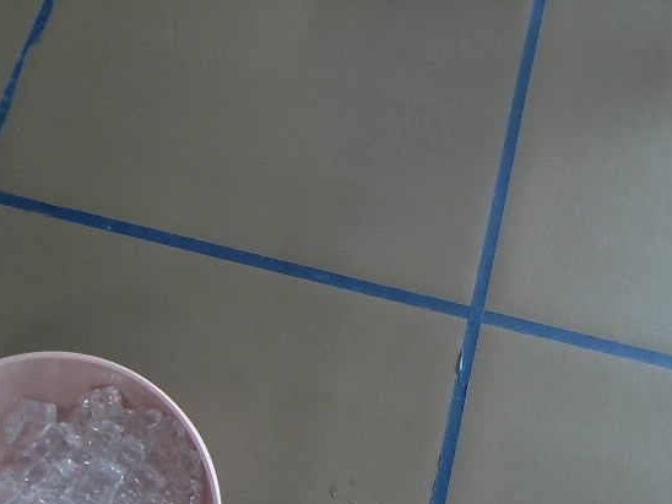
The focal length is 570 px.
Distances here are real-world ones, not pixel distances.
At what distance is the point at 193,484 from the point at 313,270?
0.170 meters

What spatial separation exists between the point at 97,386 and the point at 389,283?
21.5cm

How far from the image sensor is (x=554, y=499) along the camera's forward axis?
39.8 cm

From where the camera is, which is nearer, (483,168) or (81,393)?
(81,393)

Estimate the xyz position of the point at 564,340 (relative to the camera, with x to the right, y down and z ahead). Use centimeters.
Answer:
(17.4, 6.7, 42.4)

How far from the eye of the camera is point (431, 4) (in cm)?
48.9

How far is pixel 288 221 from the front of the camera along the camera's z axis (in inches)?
17.52

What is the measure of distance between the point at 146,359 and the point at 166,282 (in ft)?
0.192

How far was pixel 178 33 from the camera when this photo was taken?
1.580 ft

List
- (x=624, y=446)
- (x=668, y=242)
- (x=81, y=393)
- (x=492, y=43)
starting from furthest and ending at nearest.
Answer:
(x=492, y=43) → (x=668, y=242) → (x=624, y=446) → (x=81, y=393)

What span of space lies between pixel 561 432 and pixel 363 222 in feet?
0.706

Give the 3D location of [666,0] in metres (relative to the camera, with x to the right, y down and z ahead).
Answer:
(0.292, -0.222, 0.492)

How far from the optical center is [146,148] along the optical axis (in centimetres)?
45.8

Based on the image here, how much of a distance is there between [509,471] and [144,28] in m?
0.455

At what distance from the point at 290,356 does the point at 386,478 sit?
112 millimetres

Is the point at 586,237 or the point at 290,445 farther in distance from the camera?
the point at 586,237

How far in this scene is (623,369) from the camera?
0.419 m

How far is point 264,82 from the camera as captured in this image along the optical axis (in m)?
0.472

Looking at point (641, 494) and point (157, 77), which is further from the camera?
point (157, 77)

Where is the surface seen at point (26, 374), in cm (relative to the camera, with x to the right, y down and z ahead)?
(-18.6, 7.4, 34.7)

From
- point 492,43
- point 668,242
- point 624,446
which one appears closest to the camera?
point 624,446

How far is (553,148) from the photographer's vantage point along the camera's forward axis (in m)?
0.459

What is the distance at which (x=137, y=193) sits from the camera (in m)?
0.450
